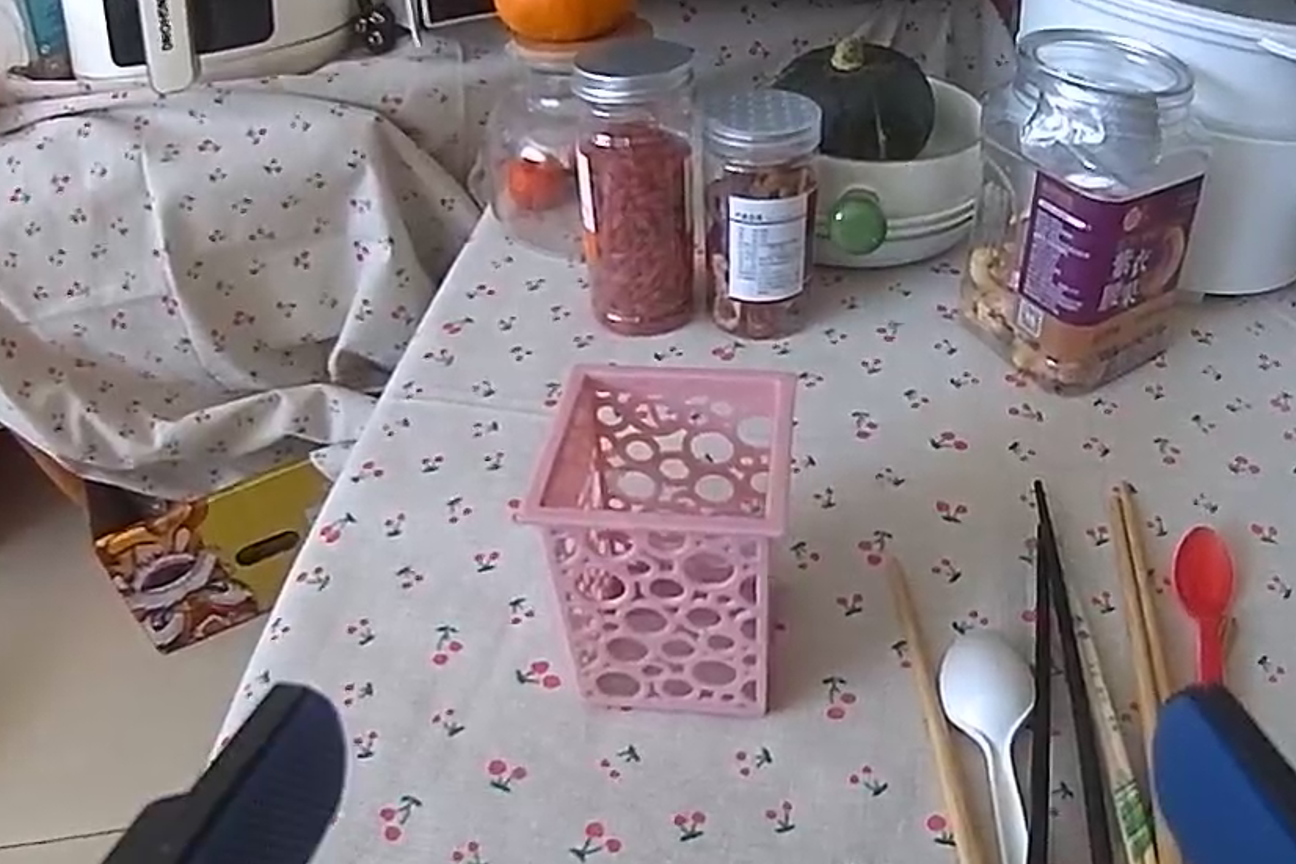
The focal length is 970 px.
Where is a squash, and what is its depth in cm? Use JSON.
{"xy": [877, 101], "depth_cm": 52.1}
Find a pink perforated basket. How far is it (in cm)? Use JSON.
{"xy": [659, 482], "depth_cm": 35.2}
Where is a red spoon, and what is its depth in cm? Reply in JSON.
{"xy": [1199, 574], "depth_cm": 36.8}
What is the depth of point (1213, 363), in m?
0.490
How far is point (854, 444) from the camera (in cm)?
44.3
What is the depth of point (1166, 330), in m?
0.490
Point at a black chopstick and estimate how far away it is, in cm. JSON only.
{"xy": [1052, 566], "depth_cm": 37.8}
